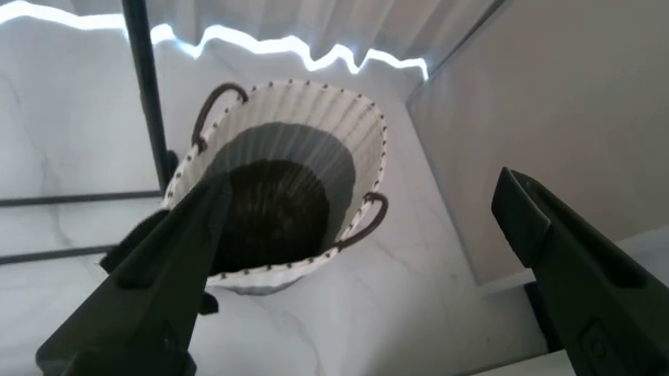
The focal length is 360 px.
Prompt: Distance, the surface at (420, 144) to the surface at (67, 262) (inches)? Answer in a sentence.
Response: The surface at (420, 144) and the surface at (67, 262) are 46.4 in apart.

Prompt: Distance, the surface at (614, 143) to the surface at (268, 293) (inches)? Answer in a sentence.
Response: The surface at (614, 143) and the surface at (268, 293) are 37.6 in apart.

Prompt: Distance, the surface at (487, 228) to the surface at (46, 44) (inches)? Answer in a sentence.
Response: The surface at (487, 228) and the surface at (46, 44) are 57.5 in apart.

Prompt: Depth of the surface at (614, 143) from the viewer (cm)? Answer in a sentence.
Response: Relative to the camera, the surface at (614, 143) sits at a depth of 86.5 cm.

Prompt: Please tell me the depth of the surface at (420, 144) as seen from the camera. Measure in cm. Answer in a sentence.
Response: From where the picture was taken, the surface at (420, 144) is about 139.9 cm away.

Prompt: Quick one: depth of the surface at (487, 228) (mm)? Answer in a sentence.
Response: The range from the camera to the surface at (487, 228) is 1172 mm.

